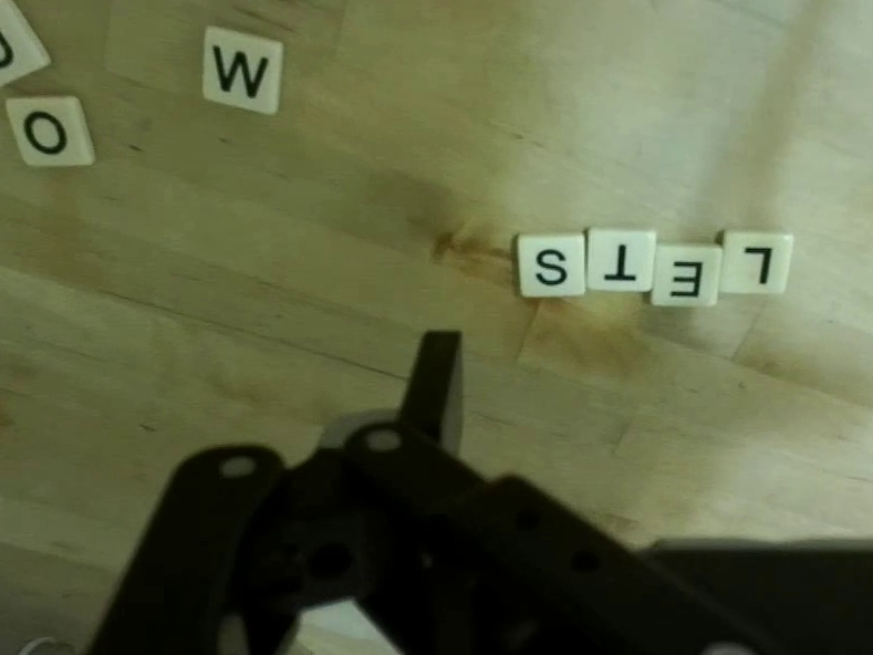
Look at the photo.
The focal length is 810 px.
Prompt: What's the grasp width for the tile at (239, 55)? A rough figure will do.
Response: 2 centimeters

